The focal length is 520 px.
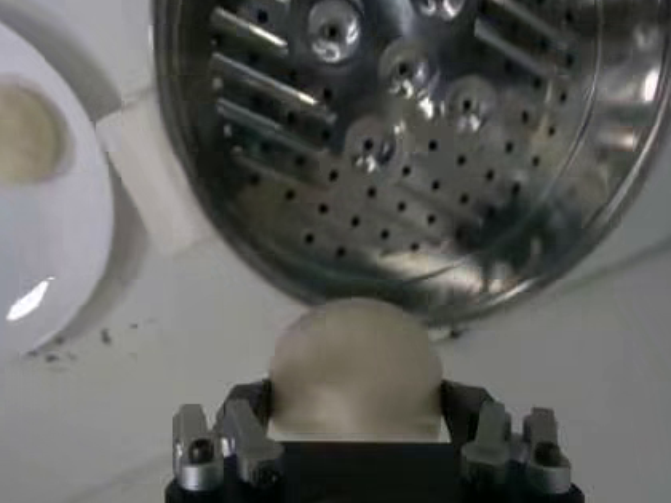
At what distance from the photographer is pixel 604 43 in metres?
0.353

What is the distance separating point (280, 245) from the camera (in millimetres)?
359

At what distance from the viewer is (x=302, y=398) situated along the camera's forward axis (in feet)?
0.752

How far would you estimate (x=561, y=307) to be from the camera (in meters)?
0.603

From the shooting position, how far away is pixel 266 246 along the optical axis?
1.104 feet

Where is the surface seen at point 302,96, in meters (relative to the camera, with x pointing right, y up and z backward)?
(-0.021, 0.098, -0.336)

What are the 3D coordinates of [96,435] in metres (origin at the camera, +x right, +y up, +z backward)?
(-0.247, -0.190, -0.530)

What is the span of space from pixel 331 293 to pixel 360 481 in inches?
7.04

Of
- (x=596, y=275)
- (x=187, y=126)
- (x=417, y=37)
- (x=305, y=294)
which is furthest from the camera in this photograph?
(x=596, y=275)

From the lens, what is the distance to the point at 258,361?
21.36 inches

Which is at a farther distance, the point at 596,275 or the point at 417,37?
the point at 596,275

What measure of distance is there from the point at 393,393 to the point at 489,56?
0.240 metres

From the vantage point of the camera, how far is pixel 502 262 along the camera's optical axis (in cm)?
35.7

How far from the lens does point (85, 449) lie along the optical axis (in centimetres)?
53.2

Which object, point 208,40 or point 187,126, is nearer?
point 187,126

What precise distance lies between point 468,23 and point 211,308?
13.40 inches

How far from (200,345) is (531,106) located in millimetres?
371

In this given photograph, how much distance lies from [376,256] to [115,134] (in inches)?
7.44

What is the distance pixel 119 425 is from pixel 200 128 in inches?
14.24

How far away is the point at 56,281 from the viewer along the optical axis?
1.533 ft

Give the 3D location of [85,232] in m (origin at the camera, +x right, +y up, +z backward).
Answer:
(-0.217, 0.016, -0.452)

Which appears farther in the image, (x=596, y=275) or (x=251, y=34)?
(x=596, y=275)

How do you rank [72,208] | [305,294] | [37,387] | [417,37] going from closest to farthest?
1. [305,294]
2. [417,37]
3. [72,208]
4. [37,387]
